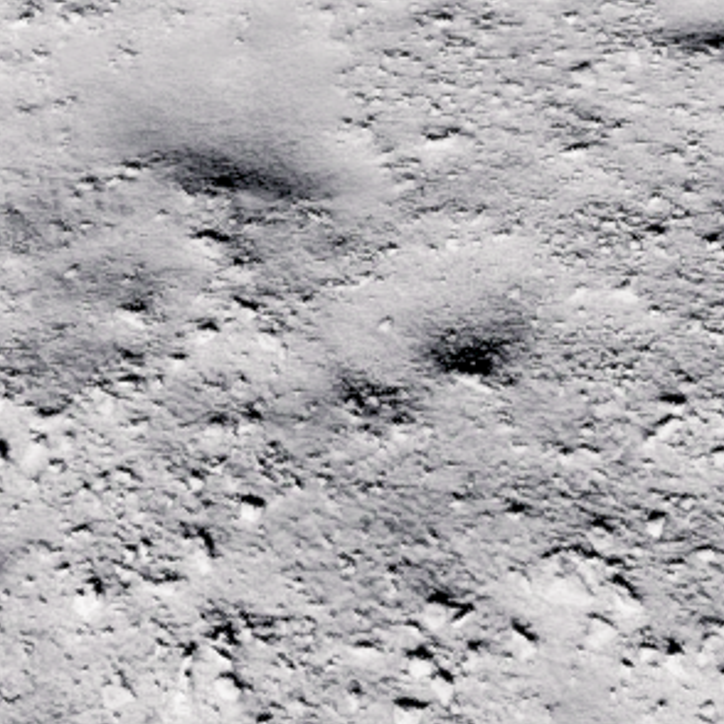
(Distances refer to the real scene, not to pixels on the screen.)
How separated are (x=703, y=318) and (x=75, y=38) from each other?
10.9ft

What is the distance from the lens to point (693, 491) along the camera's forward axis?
2.52 m

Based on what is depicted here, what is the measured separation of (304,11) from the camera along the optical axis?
3970mm

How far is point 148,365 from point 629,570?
5.73 feet

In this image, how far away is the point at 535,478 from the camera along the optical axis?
102 inches

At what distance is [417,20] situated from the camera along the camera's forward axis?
3.83 meters

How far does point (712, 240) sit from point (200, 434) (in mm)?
2024

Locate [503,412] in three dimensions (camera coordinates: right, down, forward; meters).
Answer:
(0.47, 0.15, 2.71)

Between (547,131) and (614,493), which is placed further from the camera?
(547,131)

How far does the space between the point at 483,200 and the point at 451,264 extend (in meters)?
0.36

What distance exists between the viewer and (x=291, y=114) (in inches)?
140

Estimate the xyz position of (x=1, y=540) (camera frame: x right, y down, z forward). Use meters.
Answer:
(-1.17, 0.55, 2.63)

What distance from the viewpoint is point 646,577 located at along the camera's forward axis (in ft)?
7.91

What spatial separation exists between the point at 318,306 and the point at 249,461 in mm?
652

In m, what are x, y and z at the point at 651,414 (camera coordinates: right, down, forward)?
(0.95, 0.15, 2.66)

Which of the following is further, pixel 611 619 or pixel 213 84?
pixel 213 84

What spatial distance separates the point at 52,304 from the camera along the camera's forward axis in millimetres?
3104

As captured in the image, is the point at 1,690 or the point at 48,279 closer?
the point at 1,690

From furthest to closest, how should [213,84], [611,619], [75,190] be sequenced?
1. [213,84]
2. [75,190]
3. [611,619]

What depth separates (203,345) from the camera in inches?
116

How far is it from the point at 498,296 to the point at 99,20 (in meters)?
2.68

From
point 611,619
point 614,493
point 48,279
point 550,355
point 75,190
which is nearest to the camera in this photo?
point 611,619

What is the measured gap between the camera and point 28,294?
314 cm
